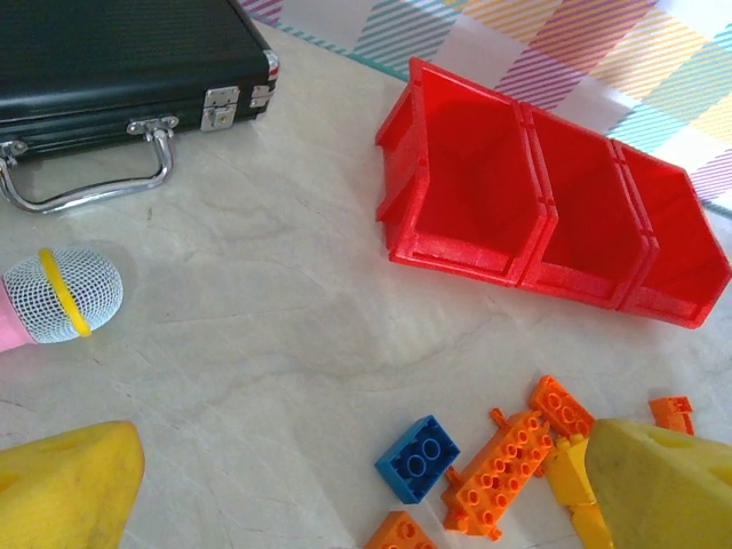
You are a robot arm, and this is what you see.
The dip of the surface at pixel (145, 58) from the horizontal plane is 0°.
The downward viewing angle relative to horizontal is 53°.
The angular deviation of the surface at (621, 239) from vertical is 5°.
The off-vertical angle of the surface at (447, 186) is 89°.
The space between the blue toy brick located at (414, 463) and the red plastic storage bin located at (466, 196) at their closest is 11 centimetres.
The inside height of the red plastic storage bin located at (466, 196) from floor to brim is 8 centimetres.
